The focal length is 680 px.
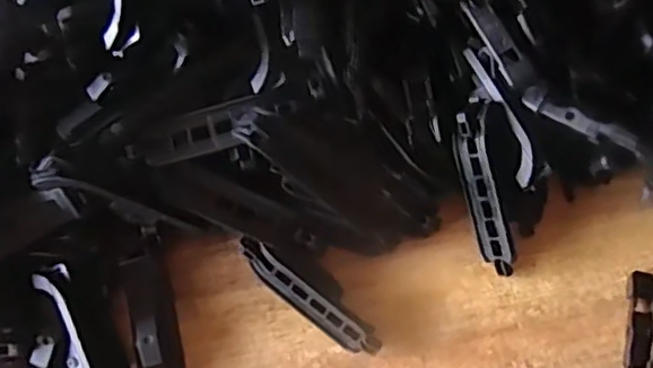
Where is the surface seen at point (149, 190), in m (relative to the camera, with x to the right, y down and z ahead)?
(-0.073, 0.002, 0.286)

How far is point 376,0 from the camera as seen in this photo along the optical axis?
0.946 ft

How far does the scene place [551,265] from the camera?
0.977 feet

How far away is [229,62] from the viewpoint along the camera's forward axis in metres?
0.291

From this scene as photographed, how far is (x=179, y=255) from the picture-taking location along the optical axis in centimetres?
30.7

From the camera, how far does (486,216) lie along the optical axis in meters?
0.292

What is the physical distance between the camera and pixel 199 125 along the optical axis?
0.289 meters

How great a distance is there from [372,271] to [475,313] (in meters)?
0.048

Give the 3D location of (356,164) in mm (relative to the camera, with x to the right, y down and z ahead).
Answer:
(13, -8, 282)

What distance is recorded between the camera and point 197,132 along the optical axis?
0.945 feet

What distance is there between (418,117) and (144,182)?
118 millimetres

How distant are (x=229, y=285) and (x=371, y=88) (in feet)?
0.348

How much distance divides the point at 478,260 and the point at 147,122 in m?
0.154

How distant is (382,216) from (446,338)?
5.9cm

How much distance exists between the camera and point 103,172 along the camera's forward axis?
11.17 inches

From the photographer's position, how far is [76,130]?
28.4 centimetres

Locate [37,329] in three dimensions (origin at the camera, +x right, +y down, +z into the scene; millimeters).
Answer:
(-117, 59, 287)

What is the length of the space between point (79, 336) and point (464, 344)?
15.7cm
